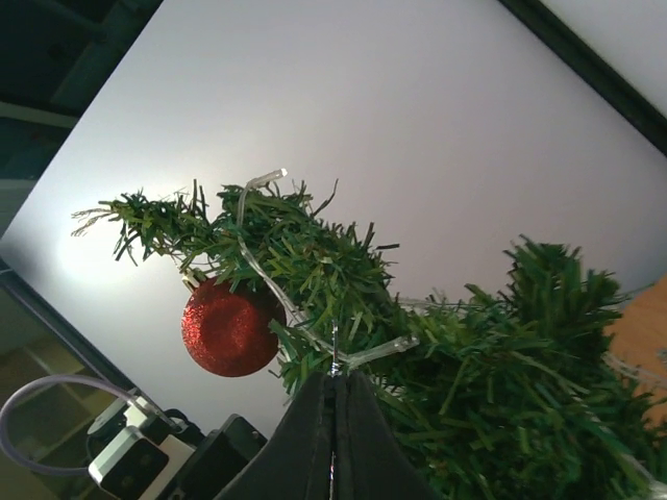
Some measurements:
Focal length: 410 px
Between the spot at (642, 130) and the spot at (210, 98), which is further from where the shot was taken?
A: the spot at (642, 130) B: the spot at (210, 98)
B
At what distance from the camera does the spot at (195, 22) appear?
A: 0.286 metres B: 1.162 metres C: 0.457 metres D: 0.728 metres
D
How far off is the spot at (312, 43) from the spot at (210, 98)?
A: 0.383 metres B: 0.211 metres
B
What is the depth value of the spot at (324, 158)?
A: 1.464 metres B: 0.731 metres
B
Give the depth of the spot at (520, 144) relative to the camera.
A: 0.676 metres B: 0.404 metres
A
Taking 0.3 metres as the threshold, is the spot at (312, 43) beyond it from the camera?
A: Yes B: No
A
